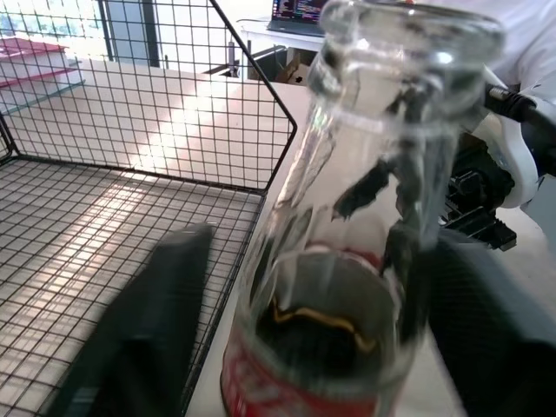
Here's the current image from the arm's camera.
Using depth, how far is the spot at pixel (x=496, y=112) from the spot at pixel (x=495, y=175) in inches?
1.5 inches.
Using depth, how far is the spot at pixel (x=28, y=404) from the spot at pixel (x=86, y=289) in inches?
2.8 inches.
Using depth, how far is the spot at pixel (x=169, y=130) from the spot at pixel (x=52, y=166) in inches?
5.2 inches.
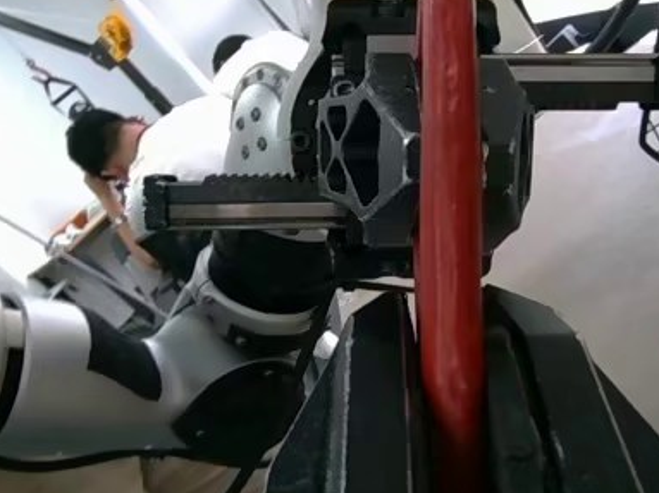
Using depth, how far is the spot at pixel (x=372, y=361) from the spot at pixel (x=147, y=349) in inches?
10.3 inches.
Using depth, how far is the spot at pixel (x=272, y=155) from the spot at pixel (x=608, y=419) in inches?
8.1 inches.
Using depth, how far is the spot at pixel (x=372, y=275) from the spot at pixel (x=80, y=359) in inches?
7.2 inches.
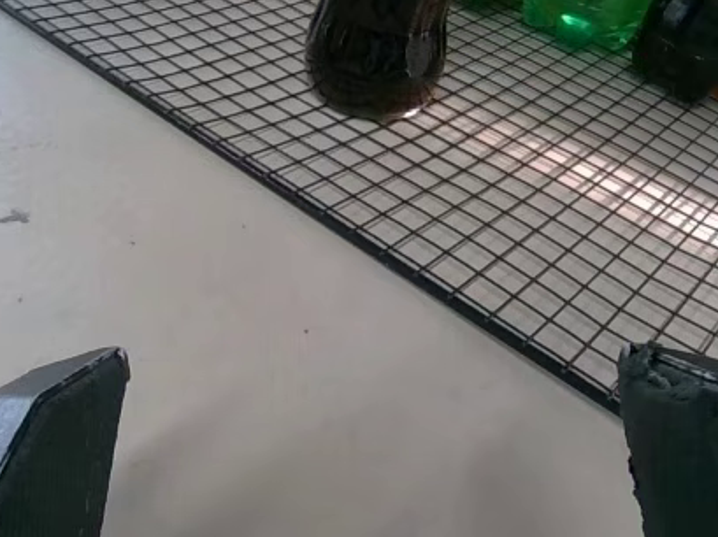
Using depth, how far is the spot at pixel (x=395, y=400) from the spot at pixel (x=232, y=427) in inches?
1.5 inches.
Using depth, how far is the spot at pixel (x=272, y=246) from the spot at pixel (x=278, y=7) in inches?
6.6 inches.
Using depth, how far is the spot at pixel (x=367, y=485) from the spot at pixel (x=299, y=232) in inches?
3.4 inches.
